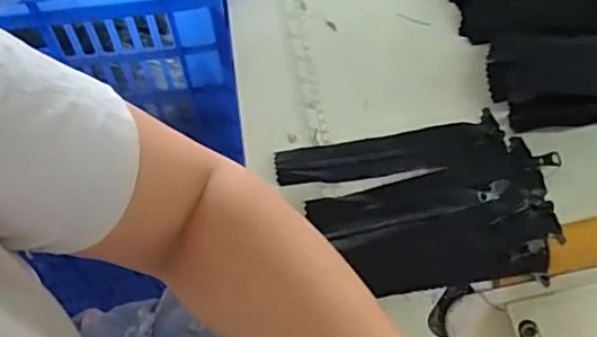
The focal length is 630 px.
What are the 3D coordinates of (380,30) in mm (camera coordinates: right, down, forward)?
(72, -121, 555)

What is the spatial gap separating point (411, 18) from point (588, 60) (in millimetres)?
159

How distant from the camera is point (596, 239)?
1.359ft

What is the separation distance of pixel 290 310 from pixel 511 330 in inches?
6.40

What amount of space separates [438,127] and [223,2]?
0.23 m

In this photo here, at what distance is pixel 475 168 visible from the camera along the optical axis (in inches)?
18.21

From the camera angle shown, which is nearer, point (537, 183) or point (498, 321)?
point (498, 321)

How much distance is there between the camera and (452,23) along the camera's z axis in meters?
0.56

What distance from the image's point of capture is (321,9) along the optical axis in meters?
0.57

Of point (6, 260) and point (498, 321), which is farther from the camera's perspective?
point (498, 321)

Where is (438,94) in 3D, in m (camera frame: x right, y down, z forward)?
(0.113, -0.060, 0.505)

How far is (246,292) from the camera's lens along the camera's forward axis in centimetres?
31.9

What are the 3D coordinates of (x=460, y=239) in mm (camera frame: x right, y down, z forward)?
(107, 47, 415)

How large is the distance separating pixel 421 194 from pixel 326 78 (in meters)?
0.13

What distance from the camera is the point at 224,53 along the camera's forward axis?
0.62 meters

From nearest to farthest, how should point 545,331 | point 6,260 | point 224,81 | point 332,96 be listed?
1. point 6,260
2. point 545,331
3. point 332,96
4. point 224,81

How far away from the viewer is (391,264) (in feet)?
1.40

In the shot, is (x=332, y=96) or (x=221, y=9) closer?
(x=332, y=96)

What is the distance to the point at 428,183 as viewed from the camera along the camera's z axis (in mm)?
460

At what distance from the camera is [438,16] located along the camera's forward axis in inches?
22.22

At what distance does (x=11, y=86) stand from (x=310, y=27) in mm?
336

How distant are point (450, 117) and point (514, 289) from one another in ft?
0.47

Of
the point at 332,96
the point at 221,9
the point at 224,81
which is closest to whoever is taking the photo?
the point at 332,96
